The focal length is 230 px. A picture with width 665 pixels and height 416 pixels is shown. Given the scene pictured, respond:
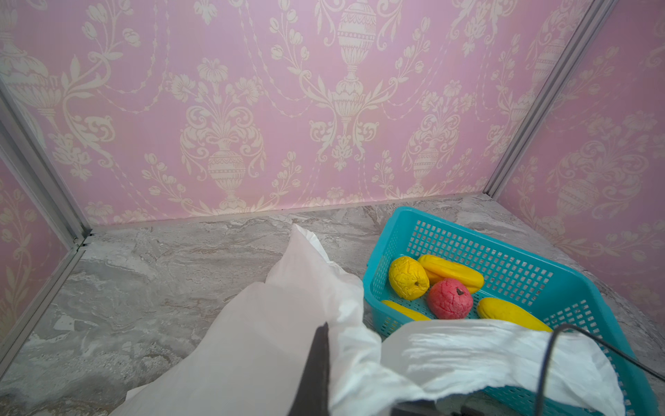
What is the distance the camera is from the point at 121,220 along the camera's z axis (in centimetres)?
55.4

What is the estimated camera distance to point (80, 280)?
1.375 ft

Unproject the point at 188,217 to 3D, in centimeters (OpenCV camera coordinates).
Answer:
(-36.3, 3.2, 60.1)

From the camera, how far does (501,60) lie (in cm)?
60.7

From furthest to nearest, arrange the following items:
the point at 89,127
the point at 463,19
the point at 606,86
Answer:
the point at 606,86, the point at 463,19, the point at 89,127

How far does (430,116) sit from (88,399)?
0.82 m

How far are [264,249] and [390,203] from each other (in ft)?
1.35

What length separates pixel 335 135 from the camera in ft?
1.95

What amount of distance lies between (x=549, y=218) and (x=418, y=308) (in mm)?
597

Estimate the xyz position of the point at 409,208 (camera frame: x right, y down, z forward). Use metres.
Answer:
(0.182, 0.009, 0.531)

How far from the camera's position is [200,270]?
1.527 ft

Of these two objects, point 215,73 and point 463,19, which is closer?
point 215,73

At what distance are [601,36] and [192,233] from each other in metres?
1.11

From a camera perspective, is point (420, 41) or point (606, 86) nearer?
point (420, 41)

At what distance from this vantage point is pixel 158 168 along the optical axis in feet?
1.69

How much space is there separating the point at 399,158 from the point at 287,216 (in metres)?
0.36

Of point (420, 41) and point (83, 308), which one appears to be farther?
point (420, 41)

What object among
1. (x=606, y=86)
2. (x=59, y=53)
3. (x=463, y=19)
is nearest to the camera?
(x=59, y=53)

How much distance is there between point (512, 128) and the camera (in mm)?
754

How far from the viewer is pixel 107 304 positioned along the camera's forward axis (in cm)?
39.3

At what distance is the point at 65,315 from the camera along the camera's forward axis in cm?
37.1

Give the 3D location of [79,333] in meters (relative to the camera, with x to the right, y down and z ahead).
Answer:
(-0.382, 0.184, 0.354)

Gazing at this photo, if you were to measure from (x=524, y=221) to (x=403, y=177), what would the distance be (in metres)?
0.46
